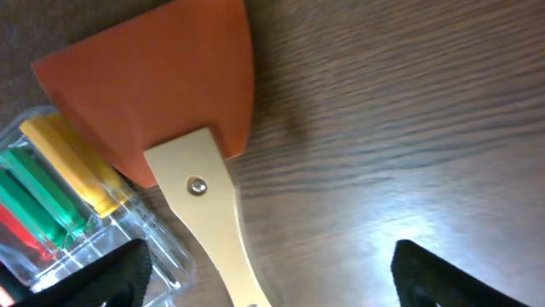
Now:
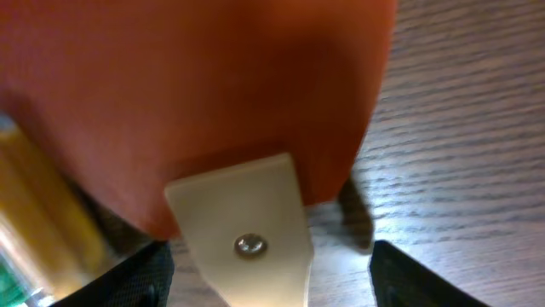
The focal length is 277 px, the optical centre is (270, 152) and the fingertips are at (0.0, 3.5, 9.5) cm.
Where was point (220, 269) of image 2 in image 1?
[181, 201]
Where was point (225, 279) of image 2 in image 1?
[182, 205]
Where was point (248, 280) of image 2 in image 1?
[196, 206]
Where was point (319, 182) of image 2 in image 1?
[234, 145]
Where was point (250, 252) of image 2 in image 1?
[199, 191]
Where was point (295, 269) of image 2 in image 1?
[224, 198]
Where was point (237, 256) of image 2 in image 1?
[190, 193]
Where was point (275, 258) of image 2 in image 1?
[213, 194]
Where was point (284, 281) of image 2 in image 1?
[220, 208]
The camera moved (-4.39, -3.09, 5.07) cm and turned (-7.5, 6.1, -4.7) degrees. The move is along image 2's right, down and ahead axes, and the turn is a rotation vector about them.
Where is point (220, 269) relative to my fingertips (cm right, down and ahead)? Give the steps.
Same point in image 1: (181, 201)
Lens distortion: small
Without the rotation = (181, 201) rotated by (7.5, -6.1, 4.7) degrees = (146, 157)
Shift in y = 157 - 269 = -112 px
Pixels from centre = 157 - 152 = 5 px
Depth = (focal length * move down - pixels from centre * move ahead) / shift = (277 * (-3.09) - 5 * 5.07) / (-112) = (-855.93 - 25.35) / (-112) = -881.28 / (-112) = 7.9 cm
Right of the camera = (x - centre x) * depth / focal length = (220 - 270) * 7.9 / 277 = -1.4 cm
Down from the camera = (y - centre y) * depth / focal length = (269 - 152) * 7.9 / 277 = 3.3 cm
From the fingertips = (right, down, depth) - fingertips = (-1.4, 3.3, 7.9) - (0.0, 3.5, 9.5) = (-1.4, -0.2, -1.6) cm
Is that point where the fingertips would close? yes
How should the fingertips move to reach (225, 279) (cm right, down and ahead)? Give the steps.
Same point in image 1: (182, 205)
Lens distortion: small
Without the rotation = (182, 205) rotated by (7.5, -6.1, 4.7) degrees = (147, 161)
Shift in y = 161 - 279 = -118 px
Pixels from centre = 161 - 152 = 9 px
Depth = (focal length * move down - pixels from centre * move ahead) / shift = (277 * (-3.09) - 9 * 5.07) / (-118) = (-855.93 - 45.63) / (-118) = -901.56 / (-118) = 7.6 cm
Right of the camera = (x - centre x) * depth / focal length = (225 - 270) * 7.6 / 277 = -1.2 cm
Down from the camera = (y - centre y) * depth / focal length = (279 - 152) * 7.6 / 277 = 3.5 cm
From the fingertips = (right, down, depth) - fingertips = (-1.2, 3.5, 7.6) - (0.0, 3.5, 9.5) = (-1.2, 0.0, -1.9) cm
Is that point where the fingertips would close? yes
